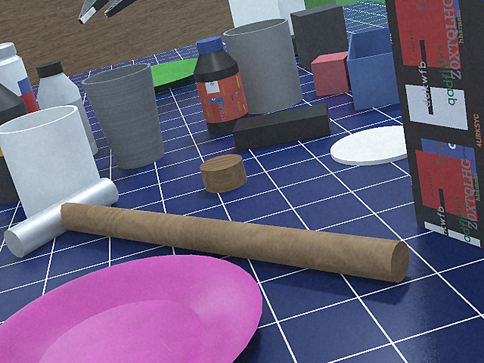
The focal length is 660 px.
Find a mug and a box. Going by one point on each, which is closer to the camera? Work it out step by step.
Mug: at (48, 156), depth ~ 60.7 cm
Box: at (282, 127), depth ~ 68.2 cm
Compare the depths: 60.7 < 68.2
Closer: mug
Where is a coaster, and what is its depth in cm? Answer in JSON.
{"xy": [371, 147], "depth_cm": 60.8}
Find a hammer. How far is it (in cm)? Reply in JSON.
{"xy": [210, 236], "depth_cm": 46.6}
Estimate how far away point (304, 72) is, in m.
0.981
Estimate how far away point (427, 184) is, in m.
0.428
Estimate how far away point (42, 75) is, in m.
0.777
